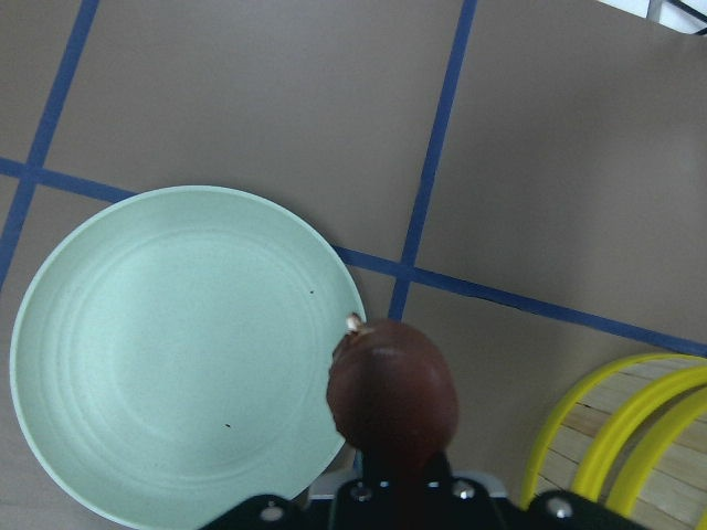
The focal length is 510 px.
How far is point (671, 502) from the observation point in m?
0.251

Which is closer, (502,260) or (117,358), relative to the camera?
(117,358)

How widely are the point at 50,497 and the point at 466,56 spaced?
39.1 cm

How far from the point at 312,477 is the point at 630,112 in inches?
13.58

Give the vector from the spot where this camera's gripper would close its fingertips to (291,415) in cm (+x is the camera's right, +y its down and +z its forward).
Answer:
(-5.4, 3.7, 16.1)

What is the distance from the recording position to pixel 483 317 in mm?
353

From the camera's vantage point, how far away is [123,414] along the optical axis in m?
0.306

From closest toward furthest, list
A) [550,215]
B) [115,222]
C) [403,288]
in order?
[115,222] → [403,288] → [550,215]

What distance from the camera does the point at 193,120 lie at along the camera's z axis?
1.081ft

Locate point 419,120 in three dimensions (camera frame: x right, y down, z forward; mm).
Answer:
(42, -100, 356)

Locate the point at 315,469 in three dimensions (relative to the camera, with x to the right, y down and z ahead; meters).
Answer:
(-0.026, 0.123, 0.304)

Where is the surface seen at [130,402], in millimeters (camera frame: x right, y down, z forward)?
(-137, 83, 307)

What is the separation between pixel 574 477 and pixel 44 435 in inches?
12.11

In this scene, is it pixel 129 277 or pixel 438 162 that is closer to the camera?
pixel 129 277

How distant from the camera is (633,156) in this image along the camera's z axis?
0.382 metres

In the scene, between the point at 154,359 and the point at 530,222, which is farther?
the point at 530,222

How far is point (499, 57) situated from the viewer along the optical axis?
370 mm

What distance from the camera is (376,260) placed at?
0.343m

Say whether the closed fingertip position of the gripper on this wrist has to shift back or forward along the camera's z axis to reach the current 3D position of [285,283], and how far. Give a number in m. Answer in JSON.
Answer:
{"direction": "forward", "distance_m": 0.167}

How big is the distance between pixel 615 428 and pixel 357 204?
0.693 feet

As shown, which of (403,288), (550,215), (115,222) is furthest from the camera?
(550,215)

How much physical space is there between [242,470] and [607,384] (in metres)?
0.245

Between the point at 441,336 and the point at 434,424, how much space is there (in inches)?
8.62

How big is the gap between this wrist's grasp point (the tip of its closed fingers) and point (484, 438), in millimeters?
209

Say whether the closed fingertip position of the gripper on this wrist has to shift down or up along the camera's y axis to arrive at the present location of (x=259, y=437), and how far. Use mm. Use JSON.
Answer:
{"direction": "down", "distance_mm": 50}

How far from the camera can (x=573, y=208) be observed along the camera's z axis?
37.1 cm

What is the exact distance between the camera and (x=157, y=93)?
0.327 meters
